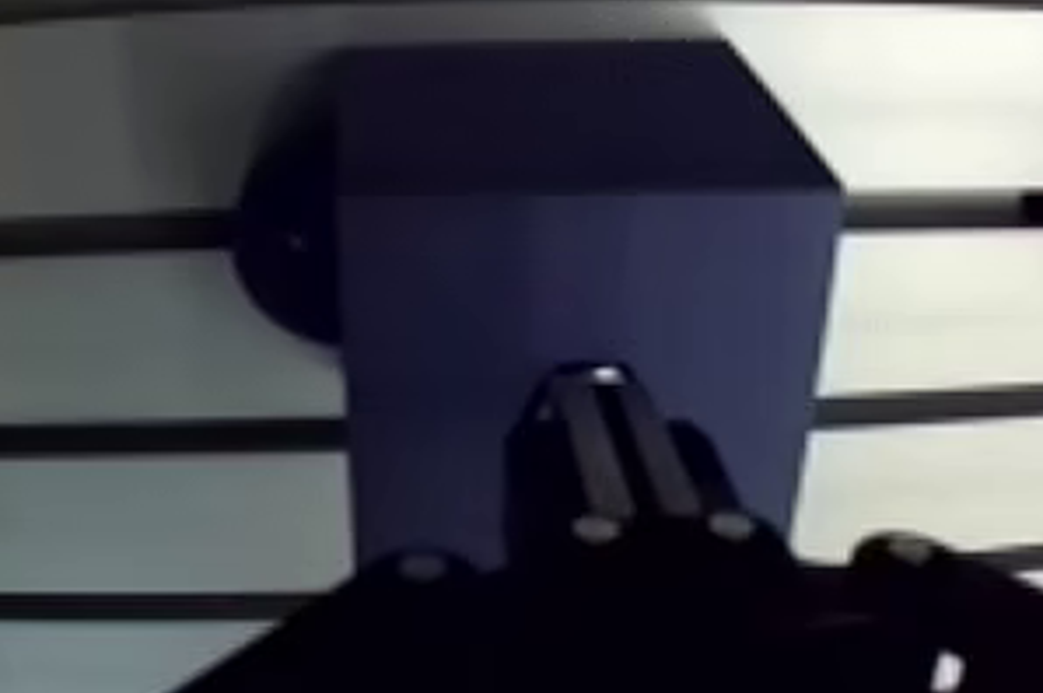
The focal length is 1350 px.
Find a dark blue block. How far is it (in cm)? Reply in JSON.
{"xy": [589, 187], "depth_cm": 19.1}
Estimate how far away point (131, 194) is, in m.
0.264
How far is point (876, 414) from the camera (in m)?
0.295
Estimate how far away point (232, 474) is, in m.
0.299
